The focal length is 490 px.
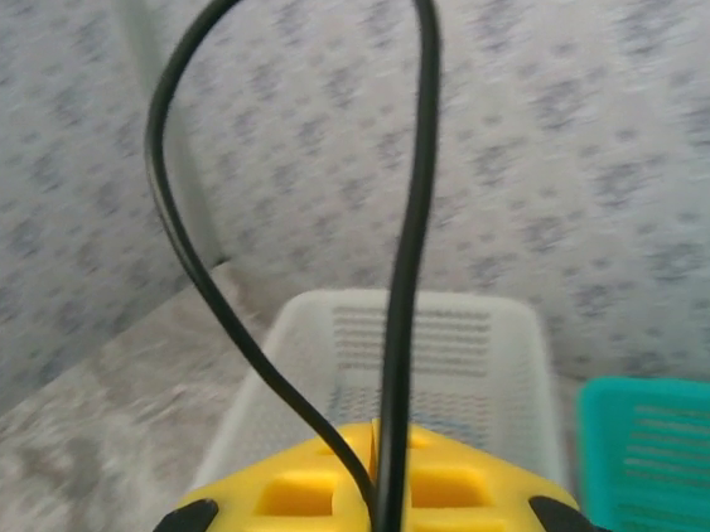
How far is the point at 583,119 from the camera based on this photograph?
16.06 inches

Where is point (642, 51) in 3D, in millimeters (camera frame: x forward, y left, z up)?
(358, -215, 161)

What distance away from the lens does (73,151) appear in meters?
0.640

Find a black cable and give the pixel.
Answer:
(405, 207)

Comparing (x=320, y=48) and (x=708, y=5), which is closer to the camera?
(x=708, y=5)

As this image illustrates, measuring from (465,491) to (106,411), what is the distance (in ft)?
2.000

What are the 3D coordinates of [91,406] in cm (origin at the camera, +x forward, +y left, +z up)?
(59.1, 31.3, -16.7)

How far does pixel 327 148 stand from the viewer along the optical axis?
0.591 metres

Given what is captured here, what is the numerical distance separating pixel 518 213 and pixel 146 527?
0.463m

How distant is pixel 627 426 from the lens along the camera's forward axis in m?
0.402

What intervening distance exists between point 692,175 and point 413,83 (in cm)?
25.8

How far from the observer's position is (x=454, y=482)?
0.071 meters

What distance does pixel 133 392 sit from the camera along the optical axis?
0.600 meters

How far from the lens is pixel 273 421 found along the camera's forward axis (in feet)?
1.507

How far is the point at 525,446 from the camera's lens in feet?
1.327

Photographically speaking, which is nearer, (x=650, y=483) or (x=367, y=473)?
(x=367, y=473)

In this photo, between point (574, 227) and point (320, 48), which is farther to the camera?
point (320, 48)

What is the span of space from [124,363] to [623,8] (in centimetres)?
65.8
